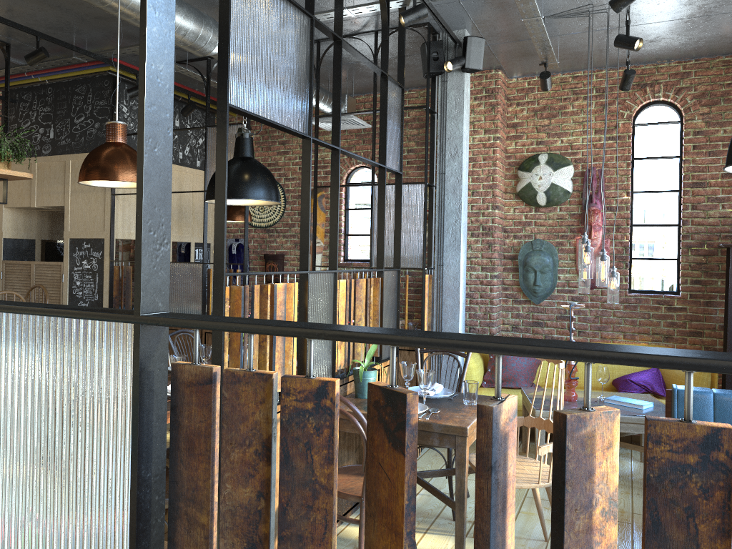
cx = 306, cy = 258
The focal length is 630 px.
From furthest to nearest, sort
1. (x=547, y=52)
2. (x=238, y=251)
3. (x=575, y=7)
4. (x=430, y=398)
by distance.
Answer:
(x=238, y=251)
(x=547, y=52)
(x=575, y=7)
(x=430, y=398)

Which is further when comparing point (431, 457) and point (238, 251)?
point (238, 251)

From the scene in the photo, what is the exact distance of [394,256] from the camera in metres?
4.36

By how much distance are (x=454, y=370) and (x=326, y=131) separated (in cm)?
335

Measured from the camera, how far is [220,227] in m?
2.46

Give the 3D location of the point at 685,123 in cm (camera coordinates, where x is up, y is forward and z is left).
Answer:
(120, 561, -337)

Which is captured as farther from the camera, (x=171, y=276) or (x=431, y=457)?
(x=171, y=276)

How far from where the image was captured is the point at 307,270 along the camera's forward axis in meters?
3.10

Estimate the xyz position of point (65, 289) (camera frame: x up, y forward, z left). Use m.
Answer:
(-0.32, 6.60, 2.52)

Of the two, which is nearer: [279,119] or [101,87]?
[279,119]

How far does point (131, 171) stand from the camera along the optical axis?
3130mm

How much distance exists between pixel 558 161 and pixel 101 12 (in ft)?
13.9

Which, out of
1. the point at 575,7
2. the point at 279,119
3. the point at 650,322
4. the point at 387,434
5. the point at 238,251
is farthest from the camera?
the point at 238,251

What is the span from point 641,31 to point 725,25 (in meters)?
0.58

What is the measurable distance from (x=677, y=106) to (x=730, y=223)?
45.0 inches

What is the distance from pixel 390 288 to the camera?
423cm

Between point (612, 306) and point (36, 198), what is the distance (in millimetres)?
5962

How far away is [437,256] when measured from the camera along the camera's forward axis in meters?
5.07

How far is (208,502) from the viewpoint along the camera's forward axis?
69 centimetres

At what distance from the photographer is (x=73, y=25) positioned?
5.06m

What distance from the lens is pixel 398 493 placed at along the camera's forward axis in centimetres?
58

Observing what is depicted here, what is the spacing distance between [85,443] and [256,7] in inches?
89.8

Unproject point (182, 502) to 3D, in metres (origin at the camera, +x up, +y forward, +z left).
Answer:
(-0.28, 0.71, 0.14)
